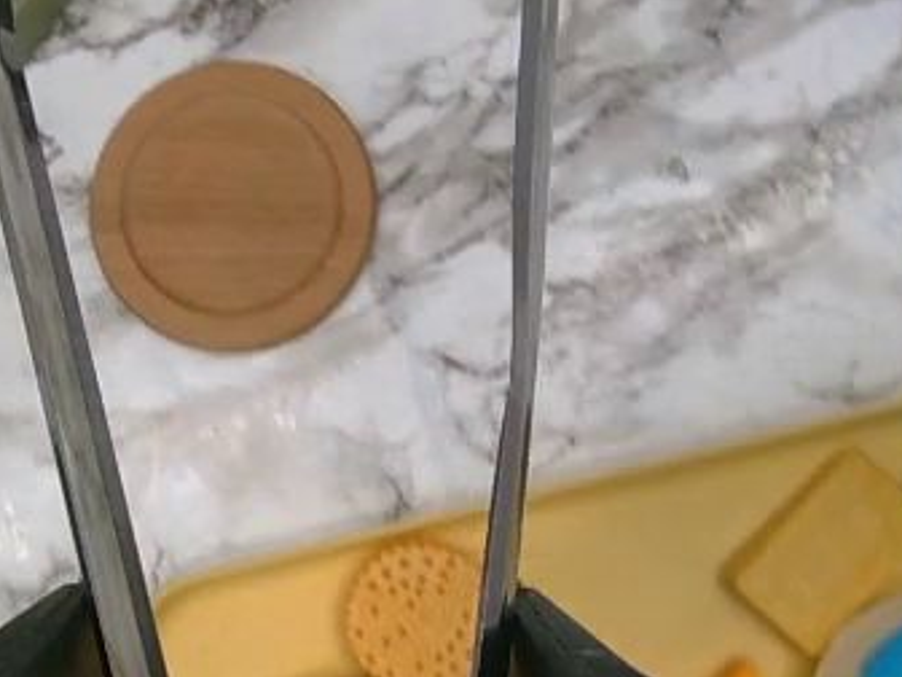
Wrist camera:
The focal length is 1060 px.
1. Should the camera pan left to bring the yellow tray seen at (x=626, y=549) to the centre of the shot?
no
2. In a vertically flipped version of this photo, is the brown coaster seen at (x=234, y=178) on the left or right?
left
